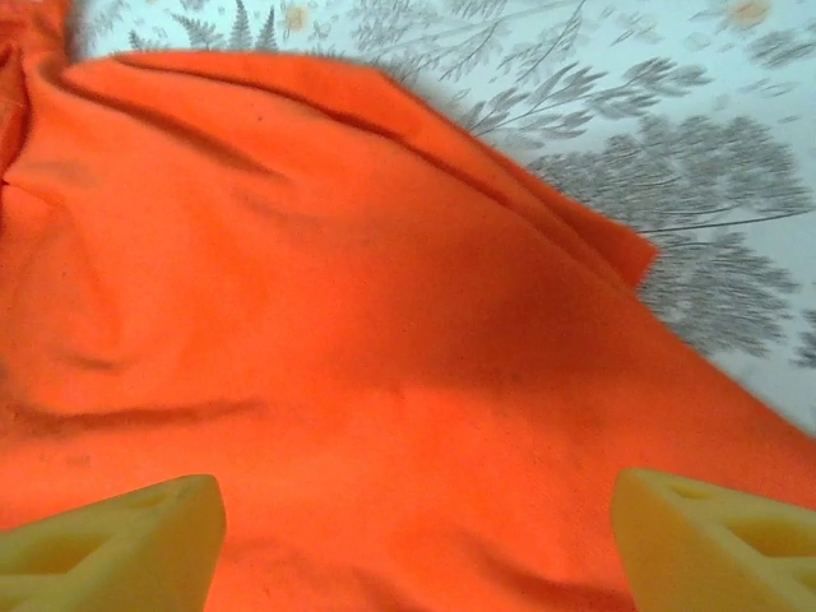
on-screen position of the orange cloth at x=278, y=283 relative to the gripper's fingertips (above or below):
above
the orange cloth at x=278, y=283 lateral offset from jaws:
left 5.9 cm
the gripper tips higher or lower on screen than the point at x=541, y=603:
higher
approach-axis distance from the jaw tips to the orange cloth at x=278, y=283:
13.5 cm
